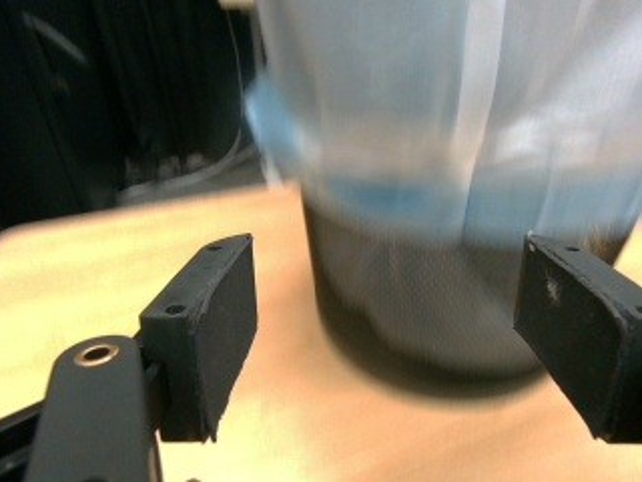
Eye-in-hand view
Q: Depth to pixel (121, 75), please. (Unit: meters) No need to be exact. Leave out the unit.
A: 1.76
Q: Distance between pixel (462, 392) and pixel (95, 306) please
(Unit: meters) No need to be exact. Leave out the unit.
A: 0.28
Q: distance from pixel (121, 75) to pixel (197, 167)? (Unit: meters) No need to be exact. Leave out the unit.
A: 0.46
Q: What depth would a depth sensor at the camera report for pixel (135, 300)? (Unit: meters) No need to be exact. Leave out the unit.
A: 0.35
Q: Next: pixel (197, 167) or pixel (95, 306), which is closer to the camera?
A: pixel (95, 306)
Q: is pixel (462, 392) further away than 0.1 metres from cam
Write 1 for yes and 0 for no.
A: 1
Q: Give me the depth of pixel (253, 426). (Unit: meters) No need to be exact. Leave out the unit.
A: 0.25
